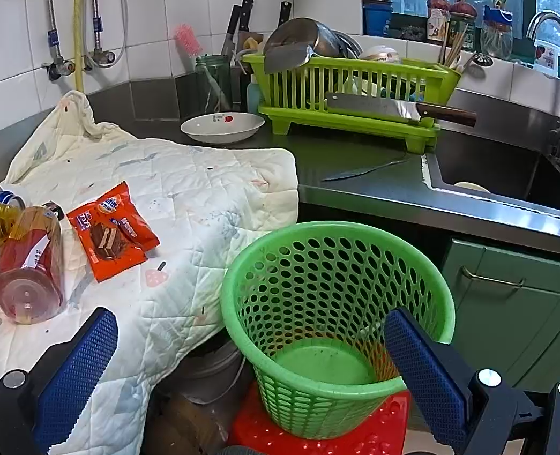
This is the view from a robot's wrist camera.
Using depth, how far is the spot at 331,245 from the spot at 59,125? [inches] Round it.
approx. 25 inches
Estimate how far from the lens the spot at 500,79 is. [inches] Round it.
approx. 28 inches
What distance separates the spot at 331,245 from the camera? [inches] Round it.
approx. 19 inches
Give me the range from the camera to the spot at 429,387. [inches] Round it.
approx. 3 inches
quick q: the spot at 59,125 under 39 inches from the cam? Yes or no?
yes
